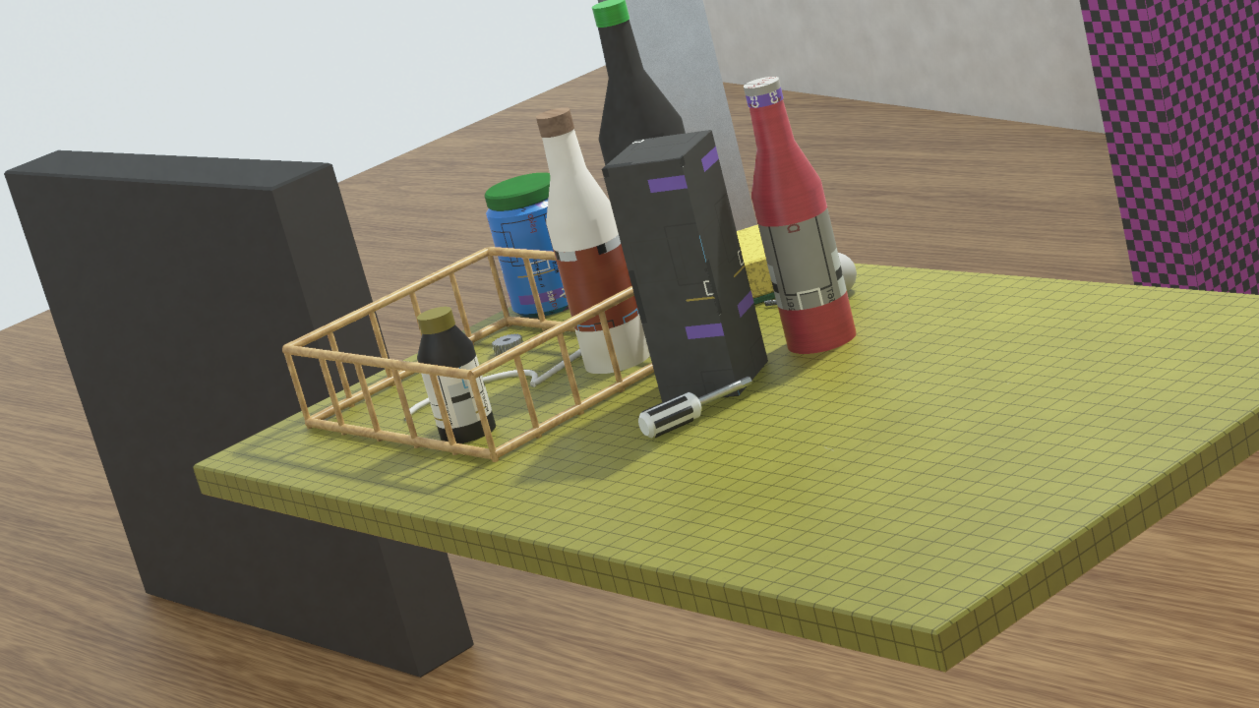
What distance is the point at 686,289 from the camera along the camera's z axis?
2.044 metres

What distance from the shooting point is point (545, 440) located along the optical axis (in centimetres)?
208.1

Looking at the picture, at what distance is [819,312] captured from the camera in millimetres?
2106

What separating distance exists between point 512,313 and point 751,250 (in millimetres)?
273

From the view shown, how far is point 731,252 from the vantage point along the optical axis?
2.076 m

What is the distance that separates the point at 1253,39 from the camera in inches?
174.18

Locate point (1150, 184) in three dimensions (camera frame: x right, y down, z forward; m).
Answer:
(0.905, -0.295, 4.366)

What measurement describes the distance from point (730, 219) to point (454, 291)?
1.234 ft

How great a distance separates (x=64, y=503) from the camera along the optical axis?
207.54 inches

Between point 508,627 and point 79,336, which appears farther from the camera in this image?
point 79,336

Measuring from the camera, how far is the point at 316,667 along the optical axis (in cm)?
415.3

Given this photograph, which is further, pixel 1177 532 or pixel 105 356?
pixel 105 356

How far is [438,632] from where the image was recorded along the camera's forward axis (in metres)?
4.023

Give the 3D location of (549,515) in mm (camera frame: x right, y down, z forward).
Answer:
(-61, 124, 1920)

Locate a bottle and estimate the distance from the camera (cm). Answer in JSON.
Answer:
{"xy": [454, 391], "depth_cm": 210.8}

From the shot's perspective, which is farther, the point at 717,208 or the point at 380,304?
the point at 380,304

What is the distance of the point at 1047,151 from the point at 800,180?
3.956 m

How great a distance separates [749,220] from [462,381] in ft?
7.245
